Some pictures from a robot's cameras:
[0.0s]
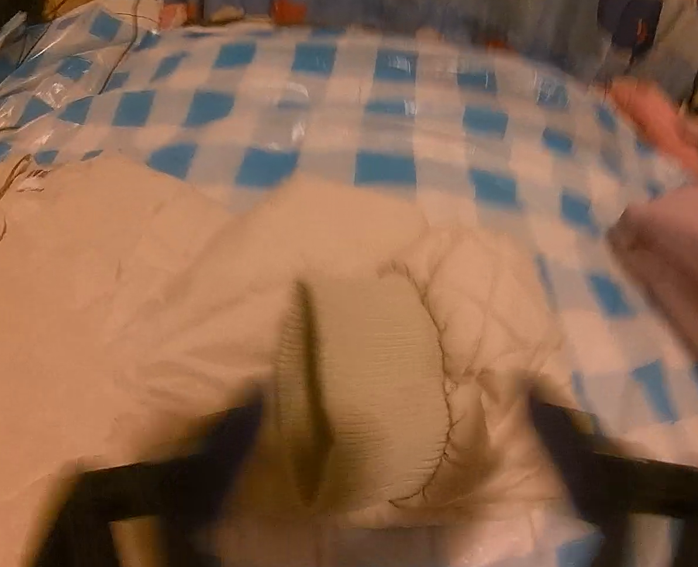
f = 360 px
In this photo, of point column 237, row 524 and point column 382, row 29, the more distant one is point column 382, row 29.
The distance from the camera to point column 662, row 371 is 0.206 m.
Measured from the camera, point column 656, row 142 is 0.447 m away.
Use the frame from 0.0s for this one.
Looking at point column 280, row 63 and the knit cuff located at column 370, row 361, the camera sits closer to the knit cuff located at column 370, row 361.
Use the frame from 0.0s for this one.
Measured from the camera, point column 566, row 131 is 0.382 m away.
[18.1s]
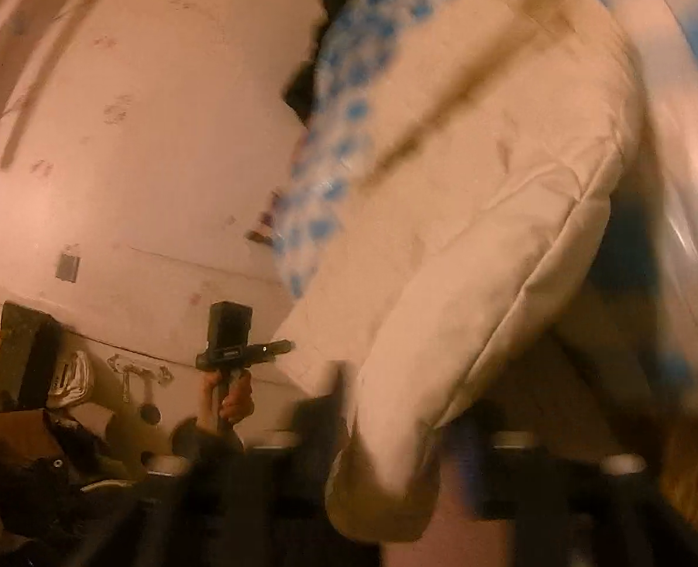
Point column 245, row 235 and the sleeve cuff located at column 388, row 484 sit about 1.021 m from each other.
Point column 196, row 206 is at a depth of 1.005 m.
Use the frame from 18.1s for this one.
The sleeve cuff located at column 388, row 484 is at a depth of 0.090 m.
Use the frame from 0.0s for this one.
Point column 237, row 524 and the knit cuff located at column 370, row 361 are 0.098 m apart.
